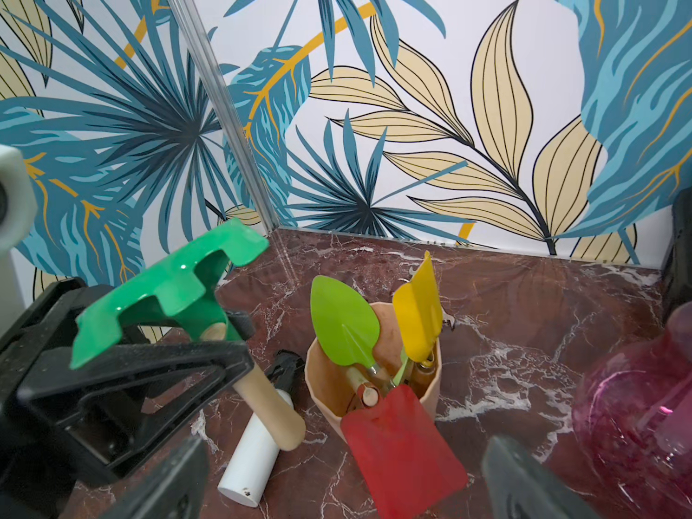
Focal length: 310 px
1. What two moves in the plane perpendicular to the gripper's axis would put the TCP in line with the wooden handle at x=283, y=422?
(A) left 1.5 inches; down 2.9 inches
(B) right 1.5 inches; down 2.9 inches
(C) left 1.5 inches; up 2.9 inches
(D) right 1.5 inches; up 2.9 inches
(A) left 1.5 inches; down 2.9 inches
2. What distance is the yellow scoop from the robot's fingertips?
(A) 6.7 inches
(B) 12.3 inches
(A) 6.7 inches
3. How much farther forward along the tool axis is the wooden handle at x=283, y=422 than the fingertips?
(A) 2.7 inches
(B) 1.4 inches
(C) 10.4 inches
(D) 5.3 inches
(A) 2.7 inches
